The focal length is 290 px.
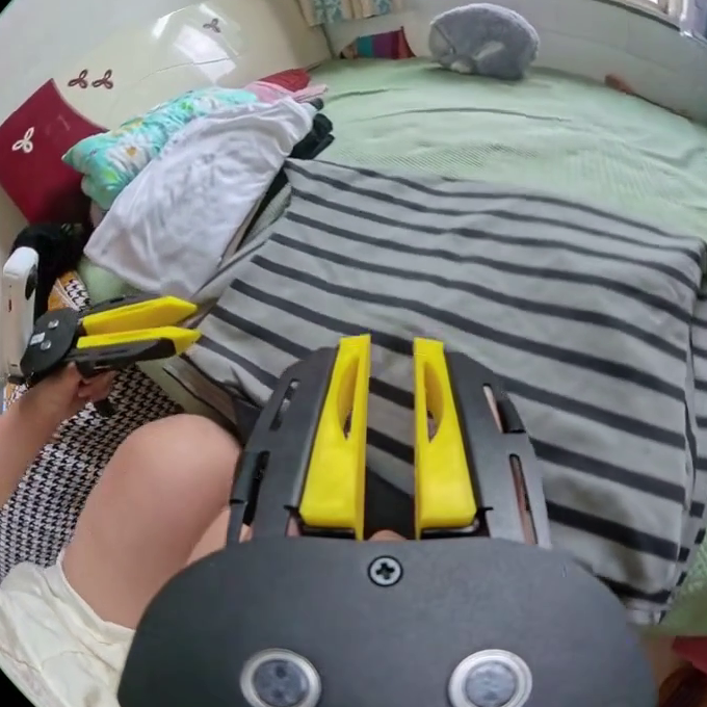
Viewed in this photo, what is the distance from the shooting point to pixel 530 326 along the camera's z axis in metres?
0.190

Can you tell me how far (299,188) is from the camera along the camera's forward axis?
1.121 feet

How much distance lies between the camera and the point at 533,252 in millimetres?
214

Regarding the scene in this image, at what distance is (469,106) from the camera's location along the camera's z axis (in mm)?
466

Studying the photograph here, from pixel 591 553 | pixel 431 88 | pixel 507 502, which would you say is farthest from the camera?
pixel 431 88

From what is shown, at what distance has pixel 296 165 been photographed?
0.351 metres

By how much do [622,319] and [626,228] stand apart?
0.382 ft

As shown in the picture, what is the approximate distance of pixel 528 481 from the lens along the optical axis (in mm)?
60

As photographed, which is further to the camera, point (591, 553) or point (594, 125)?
point (594, 125)

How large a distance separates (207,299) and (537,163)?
484 millimetres

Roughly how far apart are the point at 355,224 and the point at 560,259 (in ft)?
0.710

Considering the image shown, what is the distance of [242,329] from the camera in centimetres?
28.5

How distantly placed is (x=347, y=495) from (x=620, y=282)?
9.80 inches

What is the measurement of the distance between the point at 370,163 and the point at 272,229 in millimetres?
201

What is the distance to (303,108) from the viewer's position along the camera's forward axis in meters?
0.355

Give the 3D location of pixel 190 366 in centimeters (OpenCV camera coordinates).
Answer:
(-18.7, 1.5, 30.7)

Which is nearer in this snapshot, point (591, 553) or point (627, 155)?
point (591, 553)

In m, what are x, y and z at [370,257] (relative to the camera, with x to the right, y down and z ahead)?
(0.015, -0.095, 0.278)

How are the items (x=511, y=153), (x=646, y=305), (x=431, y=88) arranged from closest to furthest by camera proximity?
1. (x=646, y=305)
2. (x=511, y=153)
3. (x=431, y=88)

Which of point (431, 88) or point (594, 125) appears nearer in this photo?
point (594, 125)

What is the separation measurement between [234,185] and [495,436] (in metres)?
0.430

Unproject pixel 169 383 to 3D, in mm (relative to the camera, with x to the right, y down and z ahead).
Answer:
(-248, 39, 351)

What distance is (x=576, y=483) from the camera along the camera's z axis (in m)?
0.135
